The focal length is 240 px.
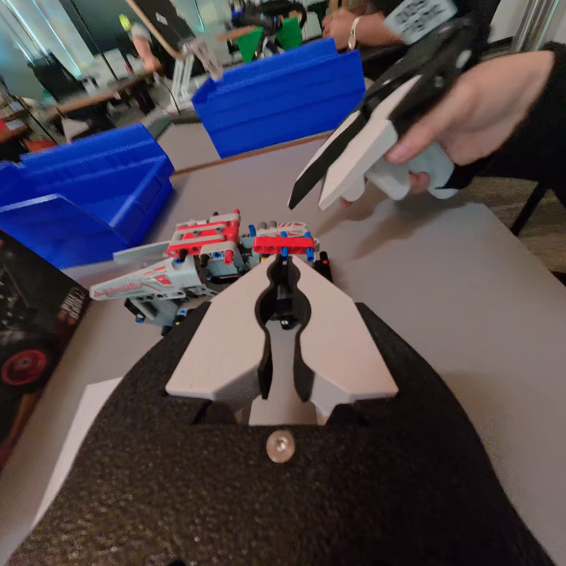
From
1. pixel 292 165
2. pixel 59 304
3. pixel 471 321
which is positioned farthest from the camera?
pixel 292 165

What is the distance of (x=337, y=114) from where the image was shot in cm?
42.8

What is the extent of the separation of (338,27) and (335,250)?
97.7 cm

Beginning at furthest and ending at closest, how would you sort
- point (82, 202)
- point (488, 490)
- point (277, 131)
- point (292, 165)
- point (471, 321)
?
point (82, 202) → point (277, 131) → point (292, 165) → point (471, 321) → point (488, 490)

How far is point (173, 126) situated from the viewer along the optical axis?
2.390ft

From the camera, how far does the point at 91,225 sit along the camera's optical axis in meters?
0.280

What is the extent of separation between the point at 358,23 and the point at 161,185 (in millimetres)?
802

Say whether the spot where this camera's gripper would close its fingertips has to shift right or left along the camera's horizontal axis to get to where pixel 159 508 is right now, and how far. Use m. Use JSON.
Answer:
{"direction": "left", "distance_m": 0.022}

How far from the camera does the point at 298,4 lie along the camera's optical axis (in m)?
1.787

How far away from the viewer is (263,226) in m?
0.178

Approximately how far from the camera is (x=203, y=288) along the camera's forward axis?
175 mm

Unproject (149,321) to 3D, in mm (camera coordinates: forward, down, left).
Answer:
(218, 35, 123)

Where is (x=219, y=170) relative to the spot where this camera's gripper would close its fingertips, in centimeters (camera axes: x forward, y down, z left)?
(29.5, -19.8, 11.9)

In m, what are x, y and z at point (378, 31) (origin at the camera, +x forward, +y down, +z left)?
(0.653, -0.692, -0.263)

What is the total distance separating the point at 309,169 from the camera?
20.7cm

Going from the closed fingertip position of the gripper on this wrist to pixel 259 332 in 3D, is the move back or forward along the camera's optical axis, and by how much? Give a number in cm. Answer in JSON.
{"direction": "back", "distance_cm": 7.0}

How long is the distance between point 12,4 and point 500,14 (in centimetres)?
729.8

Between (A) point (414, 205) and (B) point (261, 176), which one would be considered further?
(B) point (261, 176)

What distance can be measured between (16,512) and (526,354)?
35.8cm

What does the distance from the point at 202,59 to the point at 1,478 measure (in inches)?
43.94

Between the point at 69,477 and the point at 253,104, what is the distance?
49.6 cm

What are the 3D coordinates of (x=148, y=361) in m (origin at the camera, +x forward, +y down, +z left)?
(0.072, 0.024, 0.041)

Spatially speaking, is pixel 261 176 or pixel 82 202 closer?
pixel 261 176

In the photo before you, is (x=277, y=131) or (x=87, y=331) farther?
(x=277, y=131)

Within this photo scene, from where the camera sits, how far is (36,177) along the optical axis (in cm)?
44.0

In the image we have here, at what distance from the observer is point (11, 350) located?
20.4 cm

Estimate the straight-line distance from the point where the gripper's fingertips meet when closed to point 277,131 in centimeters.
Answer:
39.7
